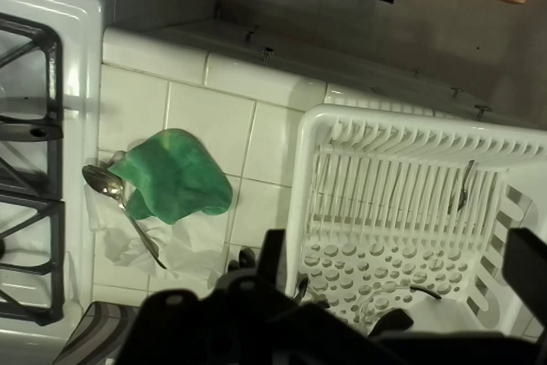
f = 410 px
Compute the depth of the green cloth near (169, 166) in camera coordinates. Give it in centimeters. 55.5cm
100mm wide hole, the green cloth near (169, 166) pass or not No
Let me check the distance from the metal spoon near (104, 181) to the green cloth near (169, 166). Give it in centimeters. 8.8cm
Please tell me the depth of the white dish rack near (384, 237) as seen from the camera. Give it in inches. 24.7in
